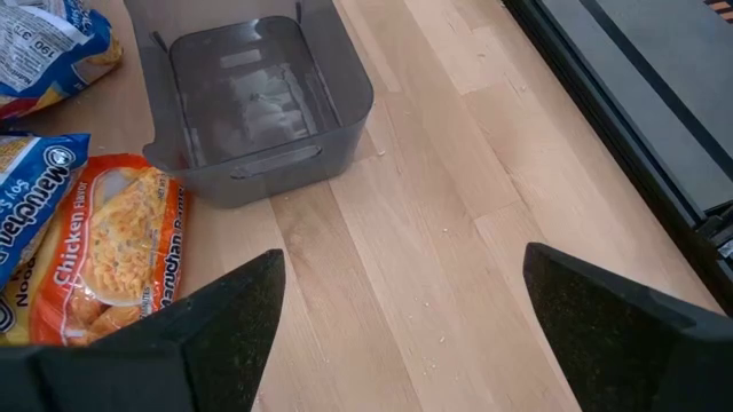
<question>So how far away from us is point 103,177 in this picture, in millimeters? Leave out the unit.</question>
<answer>237</answer>
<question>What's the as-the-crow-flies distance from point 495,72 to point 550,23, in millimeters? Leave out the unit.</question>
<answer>78</answer>
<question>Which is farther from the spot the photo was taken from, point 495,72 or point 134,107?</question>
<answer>point 495,72</answer>
